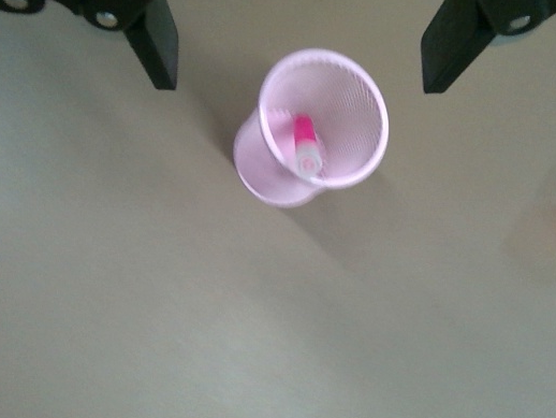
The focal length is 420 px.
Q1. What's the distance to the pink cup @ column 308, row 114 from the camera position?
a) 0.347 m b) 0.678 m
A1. a)

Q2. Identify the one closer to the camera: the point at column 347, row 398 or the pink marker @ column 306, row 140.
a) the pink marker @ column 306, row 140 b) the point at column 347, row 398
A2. a)

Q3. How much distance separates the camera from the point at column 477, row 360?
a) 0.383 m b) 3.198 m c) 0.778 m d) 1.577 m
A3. a)

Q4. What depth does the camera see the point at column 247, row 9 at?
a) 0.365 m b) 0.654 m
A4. a)

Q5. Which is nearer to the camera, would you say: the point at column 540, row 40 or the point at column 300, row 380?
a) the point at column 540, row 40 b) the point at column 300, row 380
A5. b)

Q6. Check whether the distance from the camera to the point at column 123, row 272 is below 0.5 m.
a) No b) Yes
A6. b)

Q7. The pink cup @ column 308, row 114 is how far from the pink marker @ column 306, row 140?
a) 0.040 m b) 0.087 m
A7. b)

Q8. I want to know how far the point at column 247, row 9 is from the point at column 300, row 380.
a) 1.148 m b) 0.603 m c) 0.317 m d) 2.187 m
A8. c)

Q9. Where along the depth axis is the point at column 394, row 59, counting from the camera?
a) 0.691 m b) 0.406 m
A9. b)

